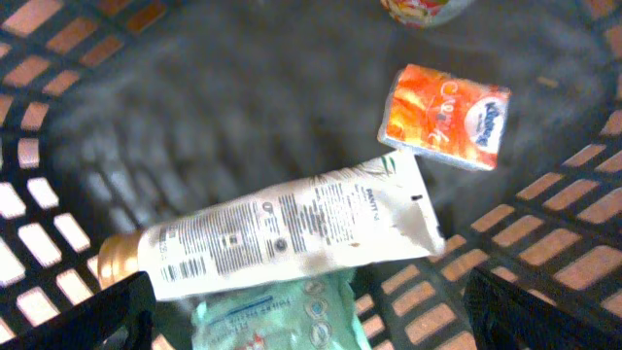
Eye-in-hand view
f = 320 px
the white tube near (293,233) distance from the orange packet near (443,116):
0.119 meters
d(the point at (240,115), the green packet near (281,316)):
0.137 meters
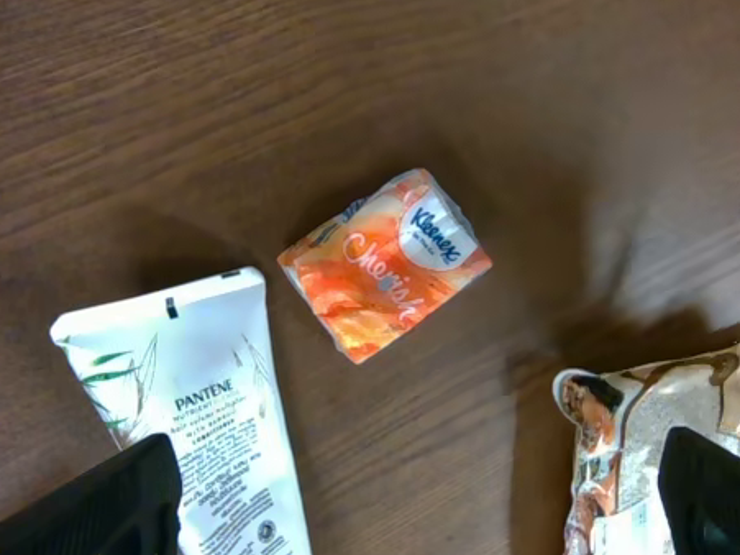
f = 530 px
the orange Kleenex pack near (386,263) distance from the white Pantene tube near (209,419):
0.088 meters
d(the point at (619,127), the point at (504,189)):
0.074 meters
